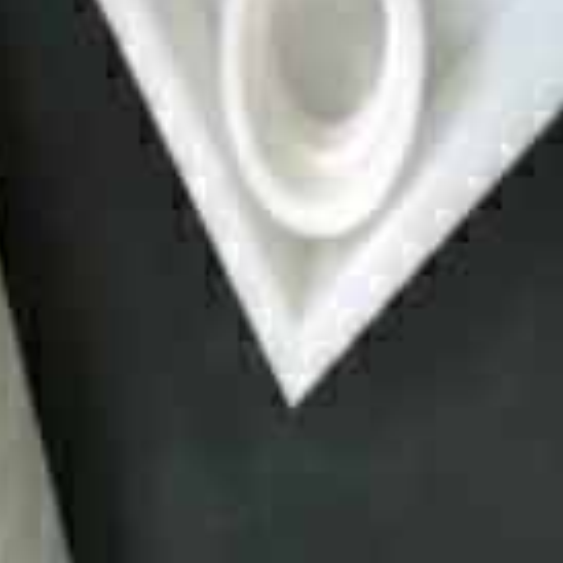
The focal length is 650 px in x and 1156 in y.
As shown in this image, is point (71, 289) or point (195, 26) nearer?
point (195, 26)

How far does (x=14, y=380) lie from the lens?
153 millimetres

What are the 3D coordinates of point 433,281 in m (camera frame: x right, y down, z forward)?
(0.032, 0.000, 0.141)

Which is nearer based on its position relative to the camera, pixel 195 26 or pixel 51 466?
pixel 195 26

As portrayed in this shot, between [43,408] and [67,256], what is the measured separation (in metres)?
0.03

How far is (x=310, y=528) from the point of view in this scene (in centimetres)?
15.8

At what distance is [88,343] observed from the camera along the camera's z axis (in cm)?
15.5

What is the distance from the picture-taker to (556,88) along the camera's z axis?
100 millimetres

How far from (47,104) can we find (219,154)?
5.4 cm

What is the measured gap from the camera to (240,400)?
152 mm

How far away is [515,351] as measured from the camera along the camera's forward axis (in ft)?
0.47

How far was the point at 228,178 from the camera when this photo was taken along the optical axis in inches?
4.36

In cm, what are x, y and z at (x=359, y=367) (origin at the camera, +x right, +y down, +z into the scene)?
(1.8, 1.1, 14.7)

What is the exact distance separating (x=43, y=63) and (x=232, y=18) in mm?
57

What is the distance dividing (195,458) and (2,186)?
0.191ft

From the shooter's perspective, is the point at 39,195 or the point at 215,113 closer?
the point at 215,113

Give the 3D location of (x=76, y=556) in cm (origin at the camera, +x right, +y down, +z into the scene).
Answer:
(-5.4, 4.1, 16.9)

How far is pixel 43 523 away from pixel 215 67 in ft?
0.26

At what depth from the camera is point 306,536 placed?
158mm

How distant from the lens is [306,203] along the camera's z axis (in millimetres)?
110

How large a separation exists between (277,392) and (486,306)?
4.7cm
